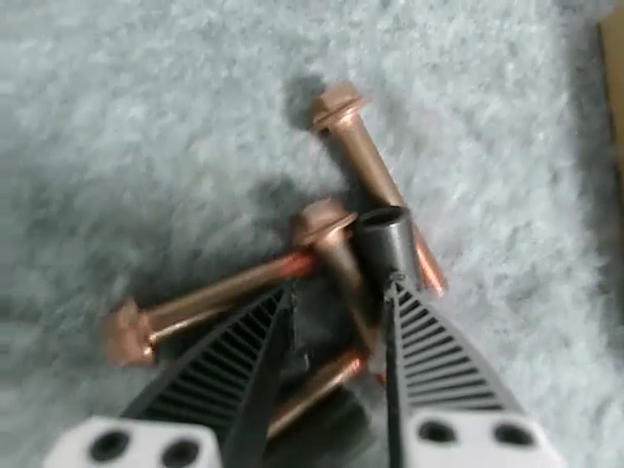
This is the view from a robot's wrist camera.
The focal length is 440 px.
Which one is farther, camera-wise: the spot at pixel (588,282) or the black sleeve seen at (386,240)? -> the spot at pixel (588,282)
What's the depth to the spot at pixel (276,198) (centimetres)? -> 13.6 centimetres
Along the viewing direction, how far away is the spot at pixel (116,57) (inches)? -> 5.0 inches
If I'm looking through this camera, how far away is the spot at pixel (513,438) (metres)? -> 0.072 metres
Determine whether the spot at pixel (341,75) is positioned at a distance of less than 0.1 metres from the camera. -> no
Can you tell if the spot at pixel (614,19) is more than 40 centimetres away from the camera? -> no
